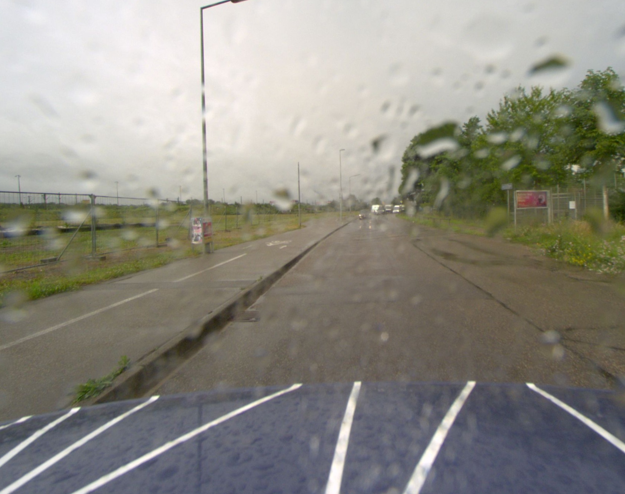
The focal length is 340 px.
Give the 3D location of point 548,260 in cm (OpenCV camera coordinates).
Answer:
(689, 42, 905)

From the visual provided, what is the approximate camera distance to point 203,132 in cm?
1164

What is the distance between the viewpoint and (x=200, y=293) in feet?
22.8

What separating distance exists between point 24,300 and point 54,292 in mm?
498

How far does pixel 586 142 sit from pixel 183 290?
1502 centimetres

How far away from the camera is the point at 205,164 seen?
38.8 ft

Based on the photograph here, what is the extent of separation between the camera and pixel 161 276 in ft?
29.6

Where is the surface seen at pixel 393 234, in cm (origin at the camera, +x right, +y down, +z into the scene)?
(482, -72, 1915)

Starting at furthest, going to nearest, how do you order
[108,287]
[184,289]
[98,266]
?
[98,266]
[108,287]
[184,289]

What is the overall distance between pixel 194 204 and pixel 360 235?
916 centimetres

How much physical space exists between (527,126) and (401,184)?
42.7 metres

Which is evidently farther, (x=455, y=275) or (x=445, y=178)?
(x=445, y=178)

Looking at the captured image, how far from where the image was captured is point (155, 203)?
14.5 metres

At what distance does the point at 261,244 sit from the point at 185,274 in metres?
6.66

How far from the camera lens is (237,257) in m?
11.6

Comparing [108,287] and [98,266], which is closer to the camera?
[108,287]

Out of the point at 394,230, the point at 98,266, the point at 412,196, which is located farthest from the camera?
the point at 412,196

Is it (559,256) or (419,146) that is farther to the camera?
(419,146)

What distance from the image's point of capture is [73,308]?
6.38 meters

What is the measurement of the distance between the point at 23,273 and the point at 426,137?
5125 cm

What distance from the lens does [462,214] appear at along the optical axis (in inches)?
1247

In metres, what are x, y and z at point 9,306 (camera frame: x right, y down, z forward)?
(-4.81, 0.90, 6.33)

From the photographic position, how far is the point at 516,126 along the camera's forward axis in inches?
850
